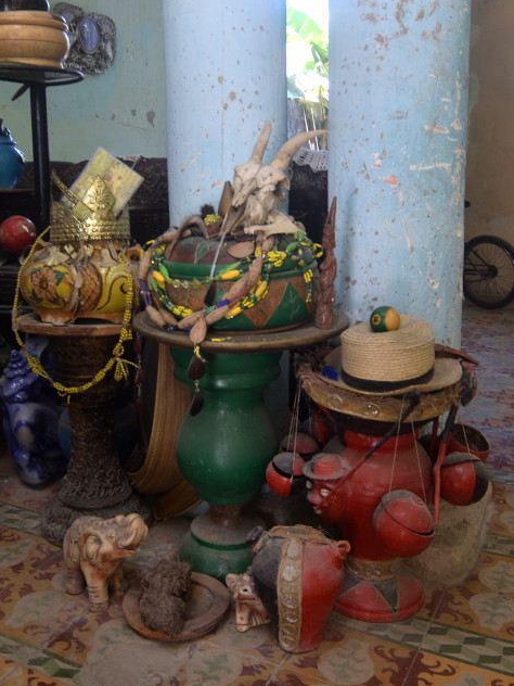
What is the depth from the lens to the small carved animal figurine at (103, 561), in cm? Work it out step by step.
Edge pixels: (99, 517), (99, 611)
True span across the line of sight ≈ 24.3 cm
Apparent span = 611 − 517 = 94 px
Focal length ≈ 670 px
Depth = focal length × true span / apparent span = 670 × 24.3 / 94 = 173.2 cm
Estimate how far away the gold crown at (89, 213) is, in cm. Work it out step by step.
Edge pixels: (50, 212), (128, 212)
True span across the line of sight ≈ 24.0 cm
Apparent span = 128 − 50 = 78 px
Depth = focal length × true span / apparent span = 670 × 24.0 / 78 = 206.2 cm
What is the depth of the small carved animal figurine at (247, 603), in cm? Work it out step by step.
Edge pixels: (229, 573), (248, 630)
True span across the line of sight ≈ 14.5 cm
Apparent span = √((248 − 229)² + (630 − 573)²) = 60 px
Depth = focal length × true span / apparent span = 670 × 14.5 / 60 = 161.9 cm
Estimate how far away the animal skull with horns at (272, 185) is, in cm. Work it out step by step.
Edge pixels: (268, 122), (234, 232)
True span across the line of sight ≈ 31.2 cm
Apparent span = √((268 − 234)² + (232 − 122)²) = 115 px
Depth = focal length × true span / apparent span = 670 × 31.2 / 115 = 181.8 cm
